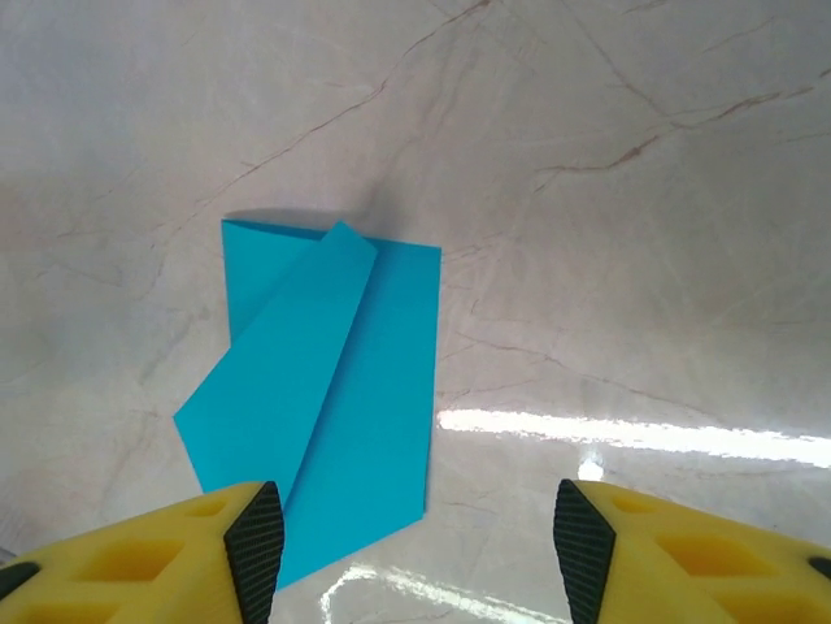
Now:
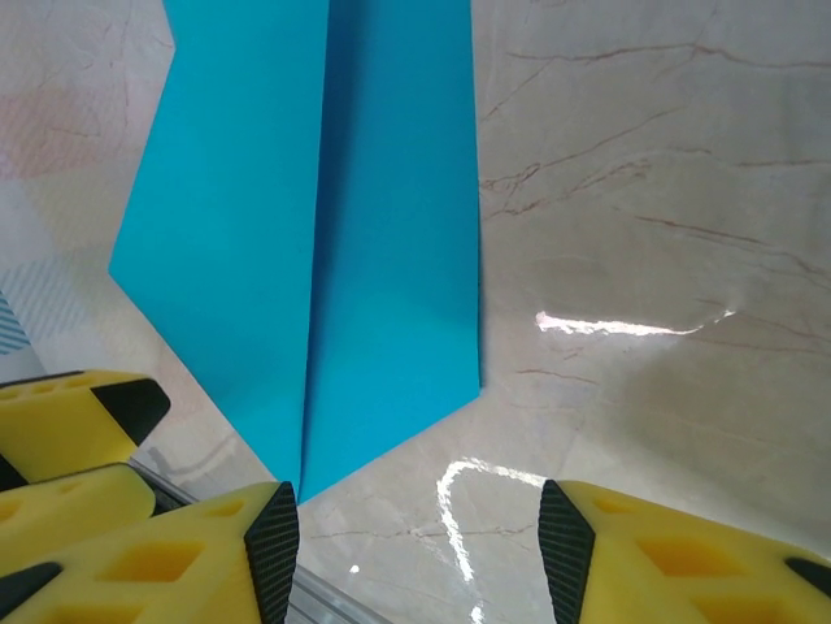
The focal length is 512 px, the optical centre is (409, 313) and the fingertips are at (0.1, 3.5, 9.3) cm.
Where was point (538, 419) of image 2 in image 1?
[459, 535]
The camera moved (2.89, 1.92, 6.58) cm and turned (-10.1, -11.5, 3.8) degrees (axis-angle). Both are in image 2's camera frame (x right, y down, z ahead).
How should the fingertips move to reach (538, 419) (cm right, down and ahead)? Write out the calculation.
In image 1: (459, 535)
Lens distortion: small
With the camera's turn undone = (459, 535) rotated by (10.1, 11.5, -3.8) degrees = (572, 434)
Shift in x = 572 − 538 = 34 px
Pixels from centre = 572 − 409 = 163 px
Depth = (focal length × move right − pixels from centre × move ahead) ÷ shift = (512 × 2.89 − 163 × 6.58) ÷ 34 = (1479.68 − 1072.54) ÷ 34 = 407.14 ÷ 34 = 12.0 cm
Right of the camera = (x − centre x) × depth ÷ focal length = (538 − 409) × 12.0 ÷ 512 = 3.0 cm
Down from the camera = (y − centre y) × depth ÷ focal length = (419 − 313) × 12.0 ÷ 512 = 2.5 cm
Offset = (right, down, depth) − fingertips = (3.0, 2.5, 12.0) − (0.1, 3.5, 9.3) = (2.9, -1.0, 2.7) cm
Between the fingers? no
